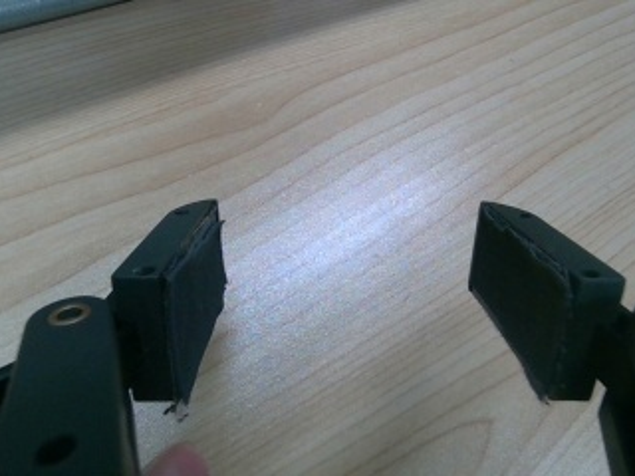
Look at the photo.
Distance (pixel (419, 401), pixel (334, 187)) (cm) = 7.4
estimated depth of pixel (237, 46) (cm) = 17.1
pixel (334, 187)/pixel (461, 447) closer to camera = pixel (461, 447)
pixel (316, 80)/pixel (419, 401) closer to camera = pixel (419, 401)
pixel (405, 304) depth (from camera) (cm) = 13.5
